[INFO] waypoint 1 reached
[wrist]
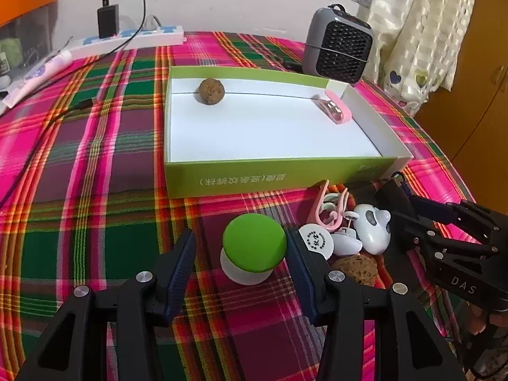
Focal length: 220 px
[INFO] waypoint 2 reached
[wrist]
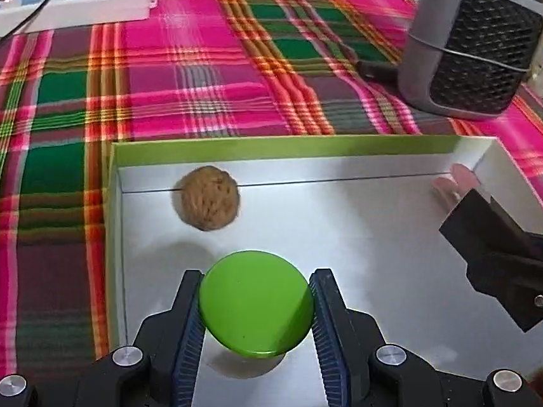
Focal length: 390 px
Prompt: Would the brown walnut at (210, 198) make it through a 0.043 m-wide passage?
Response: Yes.

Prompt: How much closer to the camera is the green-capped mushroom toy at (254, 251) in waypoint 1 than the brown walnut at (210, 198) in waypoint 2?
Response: 0.069 m.

